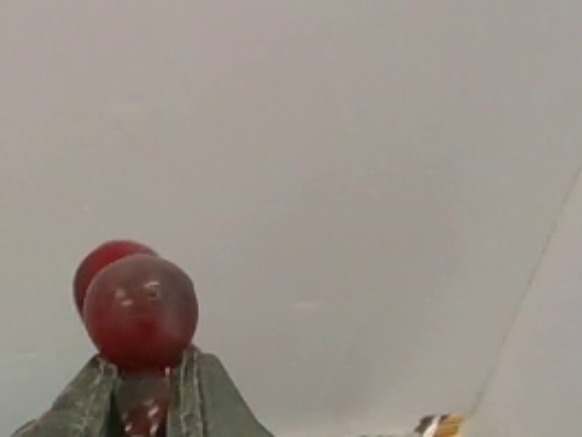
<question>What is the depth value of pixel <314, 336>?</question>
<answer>about 53.5 centimeters</answer>
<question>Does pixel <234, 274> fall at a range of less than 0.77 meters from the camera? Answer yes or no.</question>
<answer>yes</answer>
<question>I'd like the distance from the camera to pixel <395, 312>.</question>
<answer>about 55.8 centimeters</answer>
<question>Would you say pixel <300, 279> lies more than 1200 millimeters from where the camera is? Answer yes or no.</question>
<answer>no</answer>
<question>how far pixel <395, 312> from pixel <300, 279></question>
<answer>about 8.4 centimeters</answer>
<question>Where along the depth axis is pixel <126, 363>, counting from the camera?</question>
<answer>about 13.2 centimeters</answer>
